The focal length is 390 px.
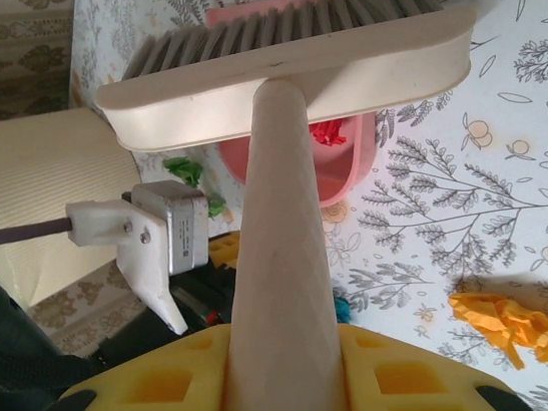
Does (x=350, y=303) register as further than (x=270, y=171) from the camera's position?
Yes

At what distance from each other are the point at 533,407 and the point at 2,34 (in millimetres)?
706

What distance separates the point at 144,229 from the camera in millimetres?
197

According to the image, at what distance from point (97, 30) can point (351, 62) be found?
44.0 cm

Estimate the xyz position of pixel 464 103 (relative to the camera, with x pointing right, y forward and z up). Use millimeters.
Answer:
(93, 187, 50)

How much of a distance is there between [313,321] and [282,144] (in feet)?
0.185

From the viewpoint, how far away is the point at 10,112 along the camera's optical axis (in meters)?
0.698

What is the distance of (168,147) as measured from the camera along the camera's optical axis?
0.169 metres

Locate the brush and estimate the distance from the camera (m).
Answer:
(277, 255), 0.089 m

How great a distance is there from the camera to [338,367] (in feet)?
0.244

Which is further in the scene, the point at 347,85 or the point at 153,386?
the point at 347,85

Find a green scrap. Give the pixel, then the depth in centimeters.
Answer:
(184, 169), 39.9 centimeters

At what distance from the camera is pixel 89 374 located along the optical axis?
18.1cm

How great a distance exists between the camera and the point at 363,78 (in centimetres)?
14.5

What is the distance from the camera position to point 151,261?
19.9cm

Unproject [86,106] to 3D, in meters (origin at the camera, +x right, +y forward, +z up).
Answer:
(-0.298, 0.618, 0.157)

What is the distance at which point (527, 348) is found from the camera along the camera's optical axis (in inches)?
8.41

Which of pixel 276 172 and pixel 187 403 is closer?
pixel 187 403
